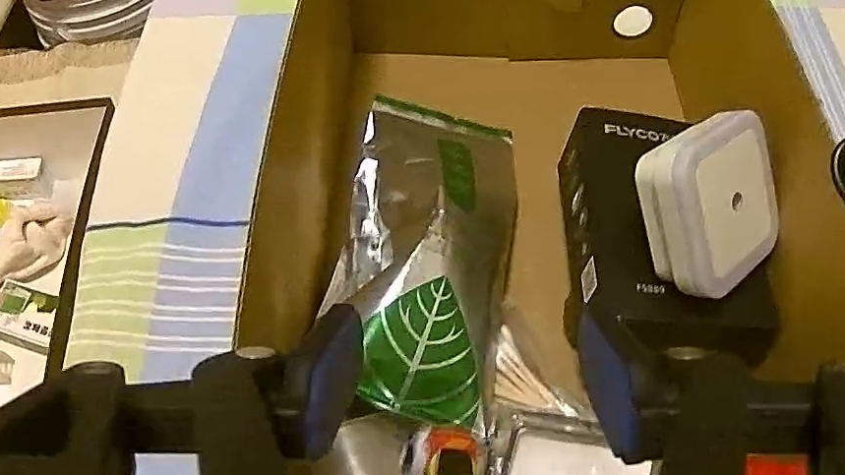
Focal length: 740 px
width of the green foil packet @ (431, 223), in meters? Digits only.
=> 0.078
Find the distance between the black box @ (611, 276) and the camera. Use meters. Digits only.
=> 0.295
